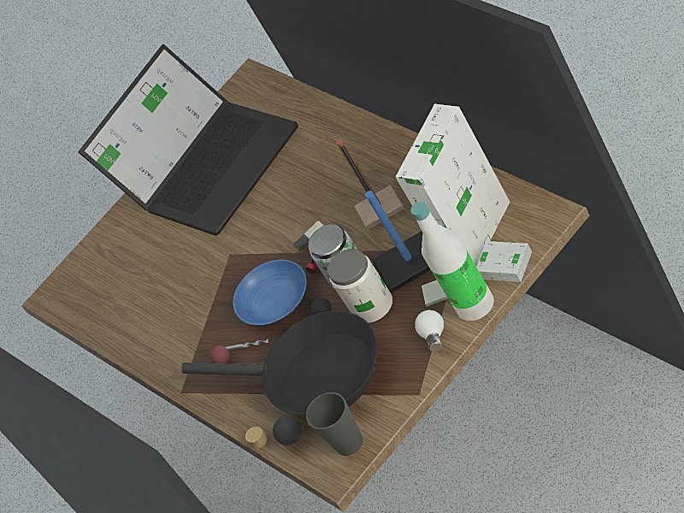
The point at (209, 180) — depth? (Unit: metres) Digits only.
Answer: 4.53
Depth of the point at (257, 421) from the viewer? (Unit: metres) Digits only.
Answer: 4.09
From where this photo was taken, how far away is the bottle at (452, 267)? (Unit: metres) Digits only.
Answer: 3.91
